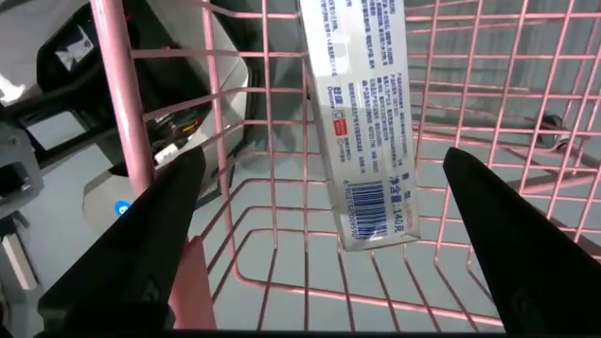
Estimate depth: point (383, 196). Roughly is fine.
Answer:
15 centimetres.
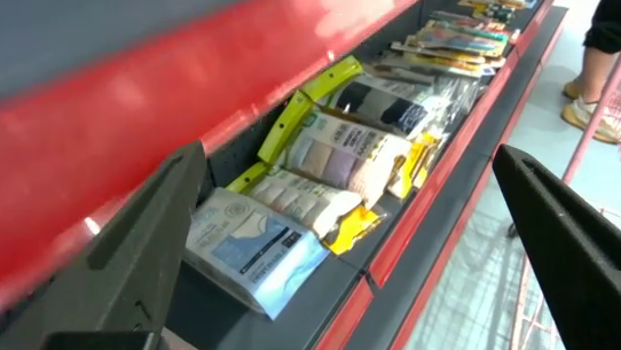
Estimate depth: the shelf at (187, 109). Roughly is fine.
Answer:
13 centimetres.
